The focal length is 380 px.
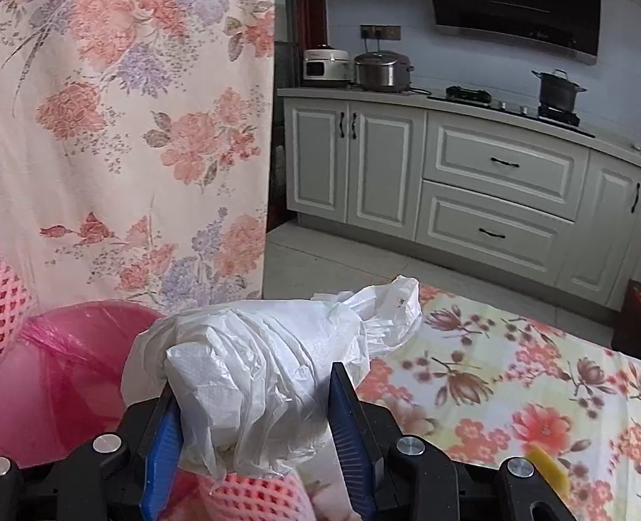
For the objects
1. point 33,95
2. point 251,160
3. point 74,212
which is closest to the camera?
point 33,95

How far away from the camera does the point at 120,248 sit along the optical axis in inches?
17.74

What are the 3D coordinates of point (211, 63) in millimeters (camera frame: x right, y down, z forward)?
(-155, -307, 509)

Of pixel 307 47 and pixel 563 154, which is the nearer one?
pixel 563 154

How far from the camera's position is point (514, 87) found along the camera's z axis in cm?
167.9

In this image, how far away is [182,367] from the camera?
9.2 centimetres

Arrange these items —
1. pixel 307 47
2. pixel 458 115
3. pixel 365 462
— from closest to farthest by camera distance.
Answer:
pixel 365 462, pixel 458 115, pixel 307 47

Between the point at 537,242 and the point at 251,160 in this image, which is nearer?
the point at 251,160

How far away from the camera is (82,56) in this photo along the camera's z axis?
1.057 ft

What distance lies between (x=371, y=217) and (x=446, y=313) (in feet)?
4.802

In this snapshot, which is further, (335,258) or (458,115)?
(335,258)

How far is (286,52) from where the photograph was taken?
2.070 m

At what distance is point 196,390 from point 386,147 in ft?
5.742

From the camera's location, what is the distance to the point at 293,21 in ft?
6.607

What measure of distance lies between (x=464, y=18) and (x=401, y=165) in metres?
0.925

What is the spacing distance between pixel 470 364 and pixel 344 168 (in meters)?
1.580

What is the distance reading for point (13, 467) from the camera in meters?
0.049

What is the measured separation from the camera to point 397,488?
2.59 inches

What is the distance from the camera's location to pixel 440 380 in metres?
0.382

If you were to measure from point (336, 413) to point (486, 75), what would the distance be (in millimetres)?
2151

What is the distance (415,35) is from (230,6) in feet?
5.789

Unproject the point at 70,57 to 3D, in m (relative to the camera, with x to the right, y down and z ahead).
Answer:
(-0.269, -0.239, 0.312)

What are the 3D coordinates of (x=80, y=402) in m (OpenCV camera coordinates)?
(-0.297, 0.179, 0.379)
